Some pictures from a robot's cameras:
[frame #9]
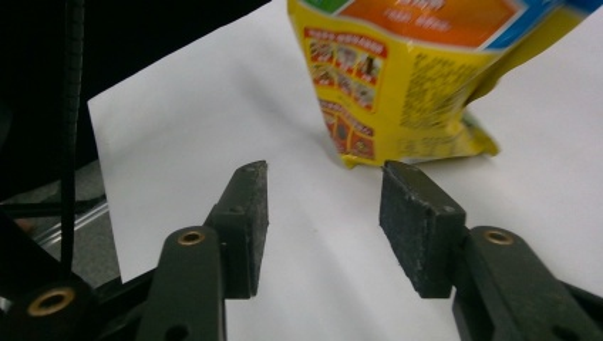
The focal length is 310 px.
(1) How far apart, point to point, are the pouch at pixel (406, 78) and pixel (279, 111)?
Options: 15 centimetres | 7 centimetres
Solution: 15 centimetres
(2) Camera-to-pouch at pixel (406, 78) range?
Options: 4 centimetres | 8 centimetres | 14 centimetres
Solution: 14 centimetres
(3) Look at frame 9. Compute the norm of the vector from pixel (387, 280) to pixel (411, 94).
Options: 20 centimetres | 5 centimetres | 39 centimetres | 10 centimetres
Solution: 10 centimetres
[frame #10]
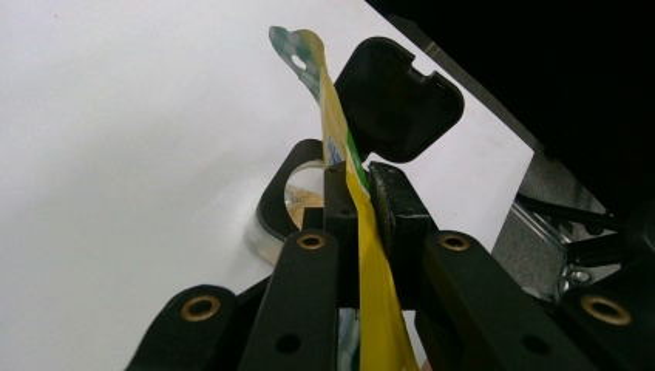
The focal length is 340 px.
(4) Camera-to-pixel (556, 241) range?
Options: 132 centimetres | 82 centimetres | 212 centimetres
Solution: 132 centimetres
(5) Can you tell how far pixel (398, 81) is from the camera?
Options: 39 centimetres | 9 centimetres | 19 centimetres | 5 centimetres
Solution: 19 centimetres
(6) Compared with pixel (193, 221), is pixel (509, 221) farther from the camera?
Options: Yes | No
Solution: Yes
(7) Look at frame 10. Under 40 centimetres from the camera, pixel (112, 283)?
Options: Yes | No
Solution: Yes
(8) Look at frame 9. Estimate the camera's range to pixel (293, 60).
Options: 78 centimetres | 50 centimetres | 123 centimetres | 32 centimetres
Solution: 32 centimetres
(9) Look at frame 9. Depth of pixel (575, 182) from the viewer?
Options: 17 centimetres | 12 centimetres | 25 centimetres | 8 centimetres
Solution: 17 centimetres
